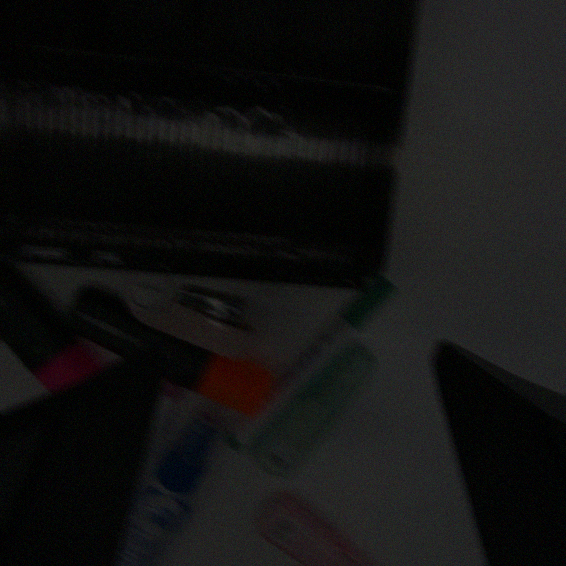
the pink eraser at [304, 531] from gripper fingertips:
6.3 in.
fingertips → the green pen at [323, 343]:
3.7 in.
